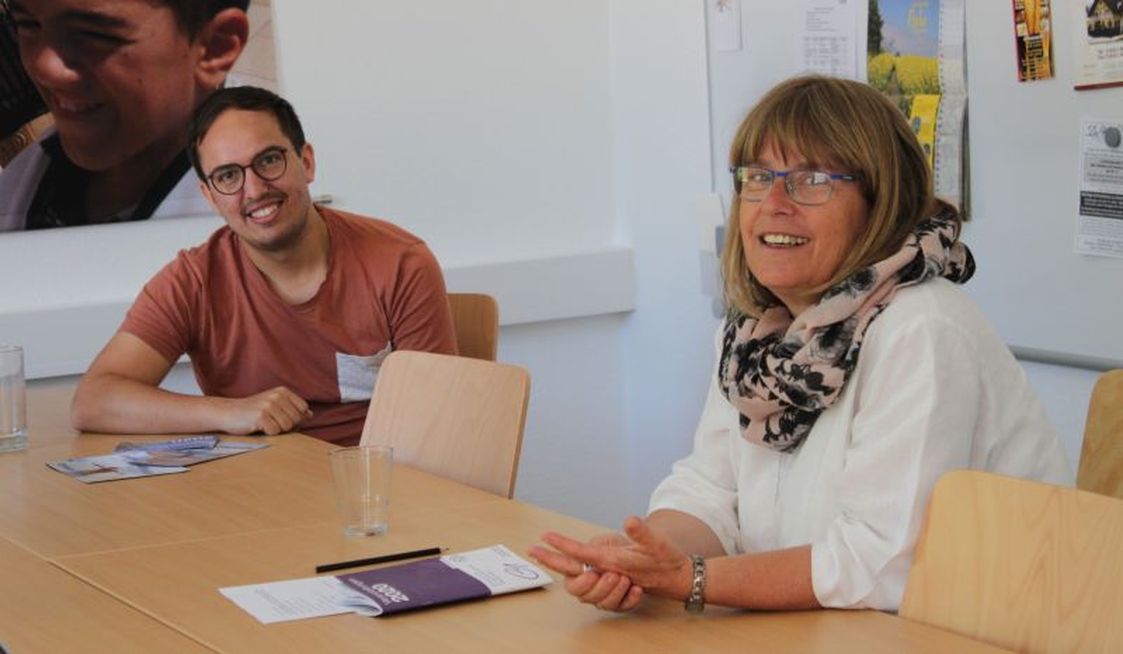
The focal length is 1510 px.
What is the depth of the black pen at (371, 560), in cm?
193.4
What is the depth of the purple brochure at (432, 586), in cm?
179.8
